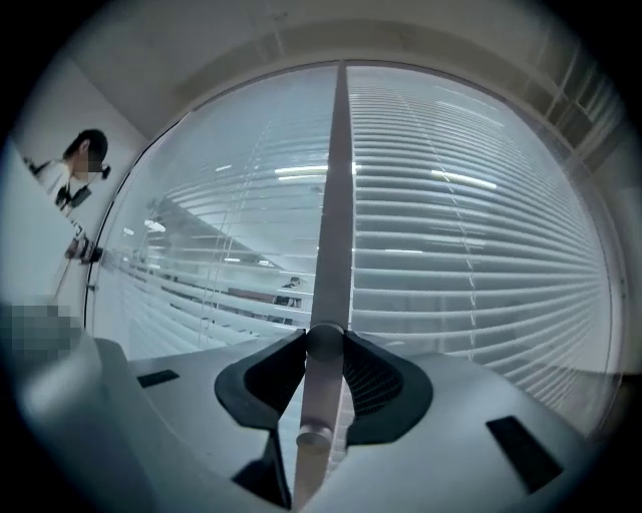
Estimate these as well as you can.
At what distance from the camera does the spot at <359, 115> appear in mm?
217
Give me the depth of the spot at <435, 157>. I need it in mm.
171
Report the depth value at the spot at <239, 309>. I need it in mm.
163
need distance the spot at <384, 274> to the spot at <398, 243>
I need it in mm.
34
How far does the spot at <398, 243> lie from the point of view of this shot in mm?
141
